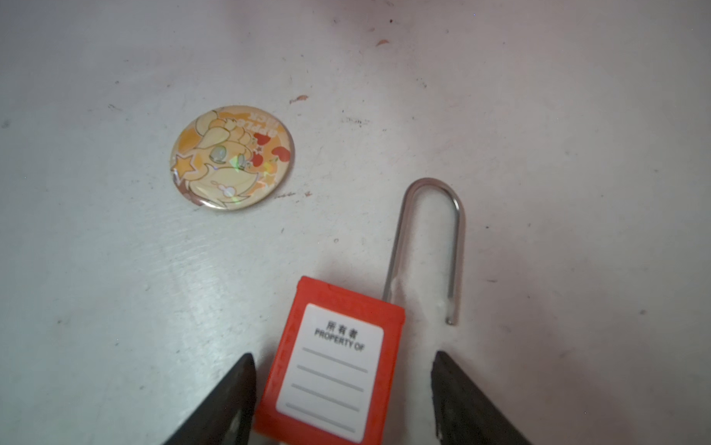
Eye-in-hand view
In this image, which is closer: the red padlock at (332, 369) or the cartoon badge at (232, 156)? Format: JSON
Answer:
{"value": "red padlock"}
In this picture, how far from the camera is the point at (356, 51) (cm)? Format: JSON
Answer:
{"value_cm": 15.6}
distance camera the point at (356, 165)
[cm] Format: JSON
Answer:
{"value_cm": 13.0}
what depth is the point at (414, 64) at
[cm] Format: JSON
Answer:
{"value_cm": 15.4}
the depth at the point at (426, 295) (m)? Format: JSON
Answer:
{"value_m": 0.110}
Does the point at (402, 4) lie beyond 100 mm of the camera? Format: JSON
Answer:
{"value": true}
